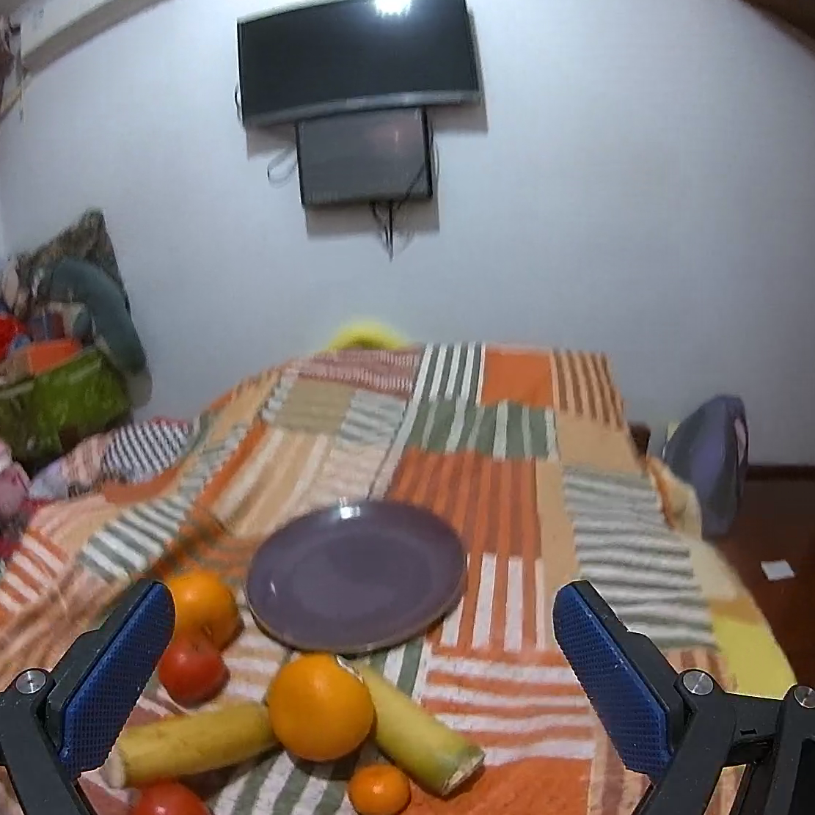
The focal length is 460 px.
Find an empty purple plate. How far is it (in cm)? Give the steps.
Position in the image: (357, 585)
Edges: (247, 603), (465, 551)
Size in pixels = sqrt((465 - 247)^2 + (603 - 551)^2) = 224 px
Actual size: about 19.3 cm
Depth = focal length * actual size / size in pixels = 460 * 19.3 / 224 = 39.6 cm
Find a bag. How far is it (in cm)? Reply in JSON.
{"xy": [709, 466], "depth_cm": 110.6}
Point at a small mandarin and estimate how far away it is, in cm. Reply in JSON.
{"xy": [379, 791], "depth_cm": 19.5}
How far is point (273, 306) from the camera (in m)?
1.447
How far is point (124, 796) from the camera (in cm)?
19.8
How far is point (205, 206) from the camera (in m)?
1.308
